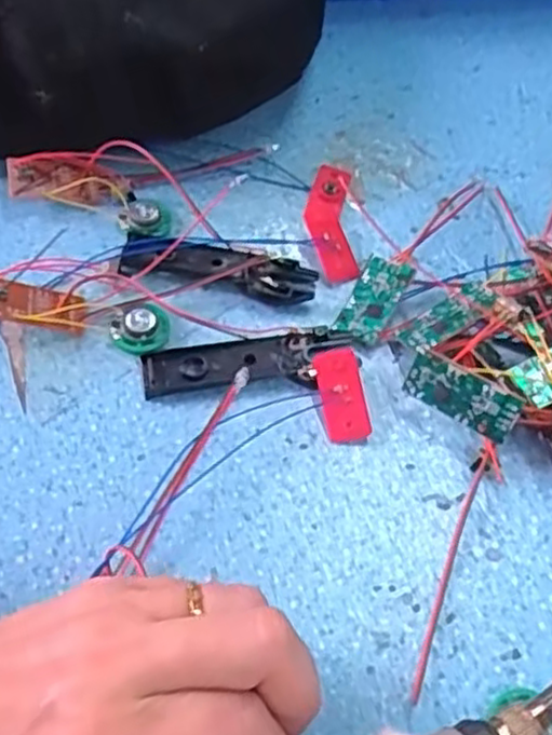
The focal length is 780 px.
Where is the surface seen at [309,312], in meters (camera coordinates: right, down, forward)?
(0.015, -0.026, 0.361)

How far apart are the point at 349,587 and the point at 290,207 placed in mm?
198

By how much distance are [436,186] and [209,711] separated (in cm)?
30.1

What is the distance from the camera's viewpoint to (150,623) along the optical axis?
0.216 m

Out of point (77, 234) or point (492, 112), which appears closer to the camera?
point (77, 234)

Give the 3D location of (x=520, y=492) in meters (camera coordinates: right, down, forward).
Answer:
(0.098, 0.050, 0.319)

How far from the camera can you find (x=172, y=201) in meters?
0.399

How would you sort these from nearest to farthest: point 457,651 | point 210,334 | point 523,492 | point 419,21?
point 457,651 < point 523,492 < point 210,334 < point 419,21

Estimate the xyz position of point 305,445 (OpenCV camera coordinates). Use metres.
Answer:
(0.012, 0.032, 0.324)

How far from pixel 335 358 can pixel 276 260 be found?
0.197 feet

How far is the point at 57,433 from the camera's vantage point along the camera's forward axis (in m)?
0.318

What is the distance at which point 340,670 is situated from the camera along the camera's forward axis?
0.904ft

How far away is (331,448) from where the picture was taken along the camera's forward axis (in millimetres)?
324

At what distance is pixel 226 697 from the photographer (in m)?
0.210

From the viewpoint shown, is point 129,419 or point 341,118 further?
point 341,118

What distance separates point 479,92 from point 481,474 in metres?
0.258

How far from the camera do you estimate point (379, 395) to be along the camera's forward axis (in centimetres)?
34.1

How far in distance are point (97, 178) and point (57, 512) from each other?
173 millimetres

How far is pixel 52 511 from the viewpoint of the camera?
0.299 meters

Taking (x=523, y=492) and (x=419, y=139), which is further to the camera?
(x=419, y=139)

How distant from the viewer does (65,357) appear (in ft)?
1.112

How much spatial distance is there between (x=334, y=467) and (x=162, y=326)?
9.8 cm

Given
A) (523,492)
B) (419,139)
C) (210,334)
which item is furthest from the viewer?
(419,139)
